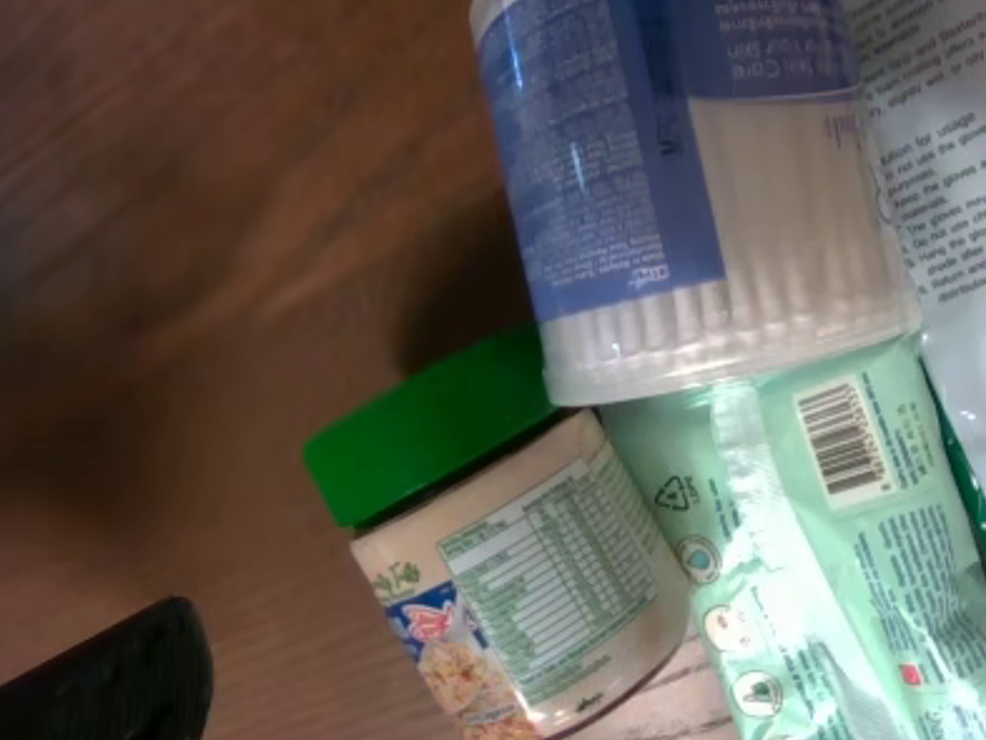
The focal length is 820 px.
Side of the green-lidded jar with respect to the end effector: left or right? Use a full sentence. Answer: The green-lidded jar lies to the gripper's left.
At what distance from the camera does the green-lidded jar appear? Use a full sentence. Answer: The camera is separated from the green-lidded jar by 6.7 inches.
